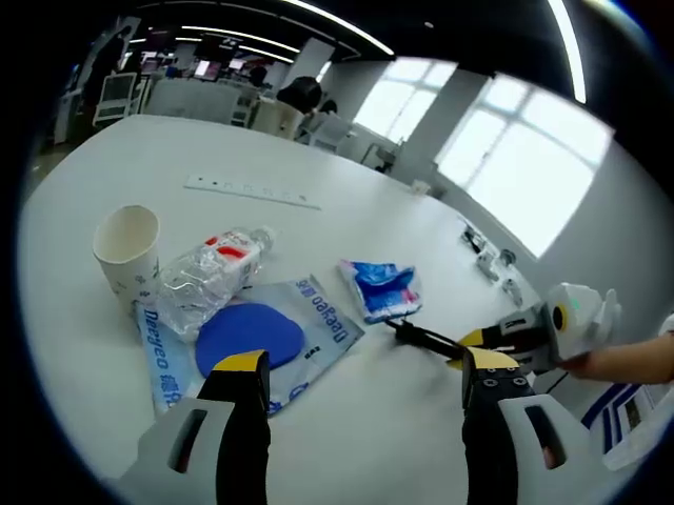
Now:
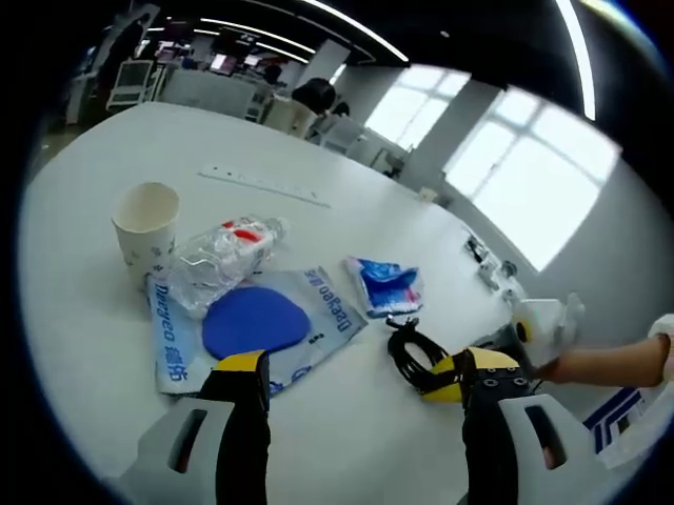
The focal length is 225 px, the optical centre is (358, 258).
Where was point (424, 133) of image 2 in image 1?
[414, 125]
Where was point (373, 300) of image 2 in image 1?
[369, 305]
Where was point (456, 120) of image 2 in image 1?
[445, 110]
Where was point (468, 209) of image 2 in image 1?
[462, 199]
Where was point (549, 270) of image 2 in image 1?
[547, 256]
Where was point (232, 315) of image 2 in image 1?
[223, 335]
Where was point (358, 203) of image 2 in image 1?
[350, 202]
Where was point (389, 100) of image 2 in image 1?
[376, 94]
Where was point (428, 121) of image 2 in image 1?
[416, 113]
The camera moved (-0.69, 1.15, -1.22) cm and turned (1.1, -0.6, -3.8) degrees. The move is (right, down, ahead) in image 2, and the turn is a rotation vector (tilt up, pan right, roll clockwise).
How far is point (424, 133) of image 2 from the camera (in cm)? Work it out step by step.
Match in image 1: (414, 125)
Lens distortion: too large to triangulate
Depth ≈ 290.6 cm
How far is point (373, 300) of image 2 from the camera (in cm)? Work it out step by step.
Match in image 1: (369, 305)
Lens distortion: small
With the camera's turn undone = (369, 305) rotated by (-1.1, 0.6, 3.8) degrees = (368, 310)
Shift in y = 310 - 300 = 10 px
Pixels from centre = 310 - 258 = 52 px
Depth = (focal length · move down - pixels from centre · move ahead) / shift = (225 · 1.15 - 52 · (-1.22)) / 10 = (258.75 - (-63.44)) / 10 = 322.19 / 10 = 32.2 cm
